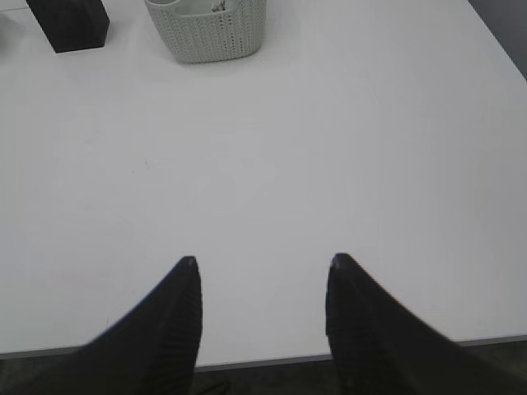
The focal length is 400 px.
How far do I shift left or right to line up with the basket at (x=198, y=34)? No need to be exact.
Something like 0.07 m left.

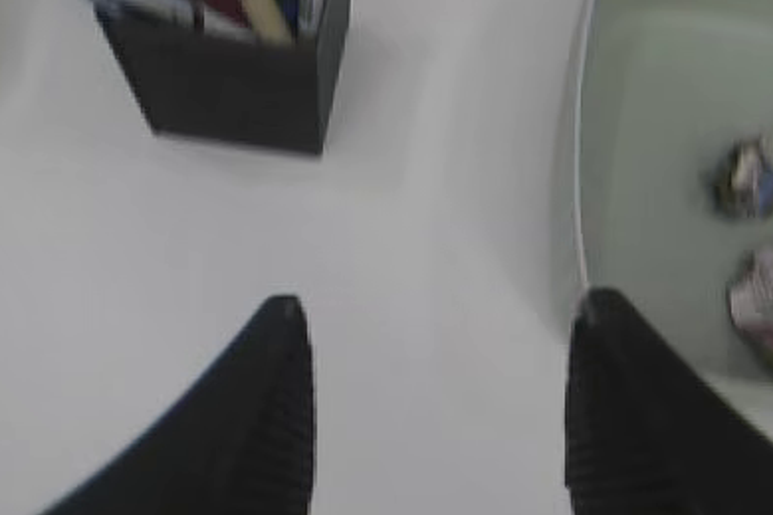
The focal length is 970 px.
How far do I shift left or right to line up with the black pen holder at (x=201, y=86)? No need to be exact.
Something like 0.08 m left.

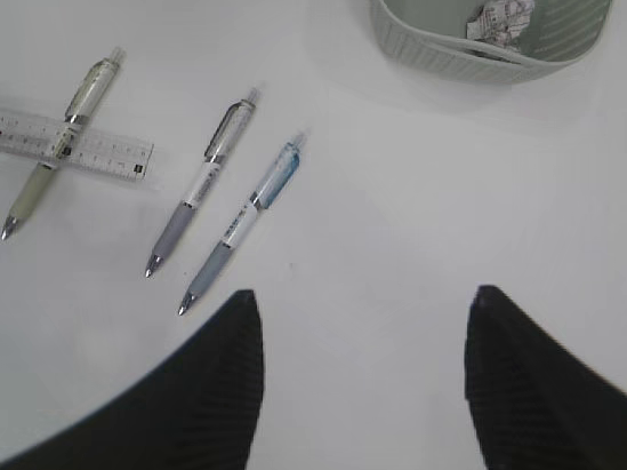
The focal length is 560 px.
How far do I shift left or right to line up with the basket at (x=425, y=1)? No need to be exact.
Something like 0.06 m right.

